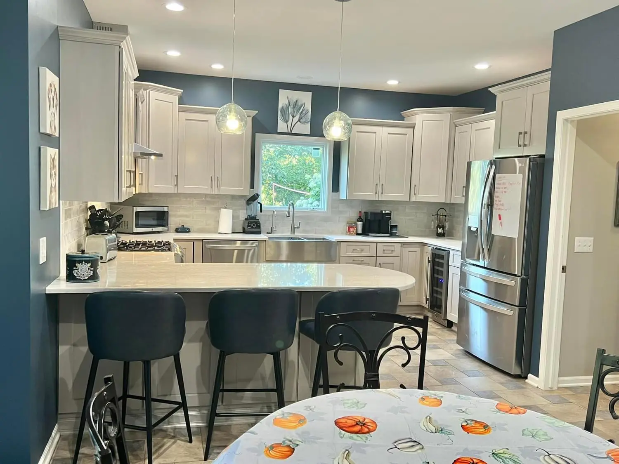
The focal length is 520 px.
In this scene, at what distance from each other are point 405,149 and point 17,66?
4.76 m

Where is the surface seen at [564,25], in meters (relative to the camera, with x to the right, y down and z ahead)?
(1.90, -1.54, 3.86)

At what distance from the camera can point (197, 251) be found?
561 centimetres

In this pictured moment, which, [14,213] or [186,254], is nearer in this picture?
[14,213]

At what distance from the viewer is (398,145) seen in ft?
20.8

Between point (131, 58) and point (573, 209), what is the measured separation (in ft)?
11.3

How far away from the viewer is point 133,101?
4145 millimetres

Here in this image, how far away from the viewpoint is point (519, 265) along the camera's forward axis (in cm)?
409

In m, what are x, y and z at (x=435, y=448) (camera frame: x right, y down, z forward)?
(0.36, 0.62, 1.48)

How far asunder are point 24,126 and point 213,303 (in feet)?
3.96

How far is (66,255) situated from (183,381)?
3.15 feet

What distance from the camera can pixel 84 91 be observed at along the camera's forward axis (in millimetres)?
3057

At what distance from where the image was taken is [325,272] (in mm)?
3525

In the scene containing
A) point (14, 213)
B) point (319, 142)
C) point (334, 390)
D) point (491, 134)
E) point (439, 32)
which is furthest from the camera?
point (319, 142)

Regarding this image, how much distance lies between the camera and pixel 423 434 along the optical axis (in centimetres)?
157

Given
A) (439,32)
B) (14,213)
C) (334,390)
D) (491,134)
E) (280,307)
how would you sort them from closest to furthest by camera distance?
(14,213), (280,307), (334,390), (439,32), (491,134)

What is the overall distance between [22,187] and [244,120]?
1.66 m

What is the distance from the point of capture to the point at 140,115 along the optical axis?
5.32 m

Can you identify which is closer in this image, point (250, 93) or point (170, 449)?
point (170, 449)

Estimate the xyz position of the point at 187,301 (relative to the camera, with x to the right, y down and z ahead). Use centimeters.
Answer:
(-73, 42, 311)

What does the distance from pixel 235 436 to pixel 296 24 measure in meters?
3.00

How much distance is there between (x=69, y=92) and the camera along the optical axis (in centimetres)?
302
